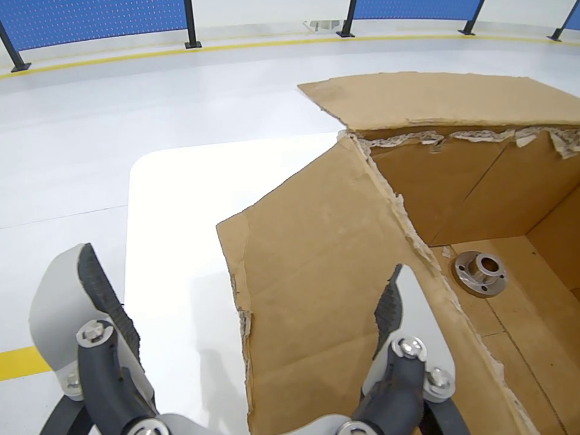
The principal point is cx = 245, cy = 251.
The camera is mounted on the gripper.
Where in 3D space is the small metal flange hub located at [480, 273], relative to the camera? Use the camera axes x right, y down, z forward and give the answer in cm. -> (24.8, 2.0, 29.9)
